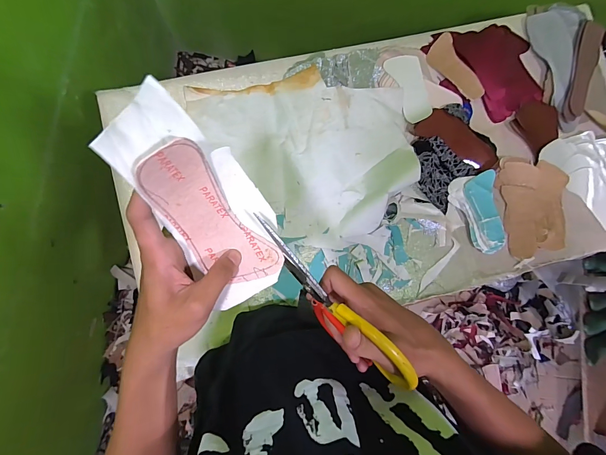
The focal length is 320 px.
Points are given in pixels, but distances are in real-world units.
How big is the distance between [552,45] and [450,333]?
3.877 feet

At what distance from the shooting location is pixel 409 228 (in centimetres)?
71.9

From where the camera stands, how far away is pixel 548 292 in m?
1.537

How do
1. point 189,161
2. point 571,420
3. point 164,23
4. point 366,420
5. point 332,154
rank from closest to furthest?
point 189,161, point 366,420, point 332,154, point 164,23, point 571,420

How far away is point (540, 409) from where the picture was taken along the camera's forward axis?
1.483 metres

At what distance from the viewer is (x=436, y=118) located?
712 mm

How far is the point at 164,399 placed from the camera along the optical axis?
0.289m

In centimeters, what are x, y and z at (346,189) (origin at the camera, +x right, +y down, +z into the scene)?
(9.4, -8.2, 69.7)

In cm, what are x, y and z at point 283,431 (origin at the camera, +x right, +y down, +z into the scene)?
(-1.8, 18.0, 28.2)

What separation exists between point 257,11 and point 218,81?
71.2cm

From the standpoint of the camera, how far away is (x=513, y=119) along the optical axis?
75.4 centimetres

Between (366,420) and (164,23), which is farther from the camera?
(164,23)

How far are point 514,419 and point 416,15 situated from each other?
1.383m

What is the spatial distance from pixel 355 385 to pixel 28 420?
3.270 feet

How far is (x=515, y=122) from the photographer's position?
756 millimetres

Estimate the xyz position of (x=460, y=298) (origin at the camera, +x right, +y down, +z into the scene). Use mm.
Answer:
(743, 333, 1506)

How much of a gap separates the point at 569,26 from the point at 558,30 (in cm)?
2.5

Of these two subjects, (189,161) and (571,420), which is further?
(571,420)

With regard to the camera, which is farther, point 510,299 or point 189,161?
point 510,299

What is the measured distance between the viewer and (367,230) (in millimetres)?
681

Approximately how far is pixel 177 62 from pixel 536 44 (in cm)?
136.9

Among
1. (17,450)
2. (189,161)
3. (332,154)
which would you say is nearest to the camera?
(189,161)

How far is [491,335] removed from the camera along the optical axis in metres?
1.498
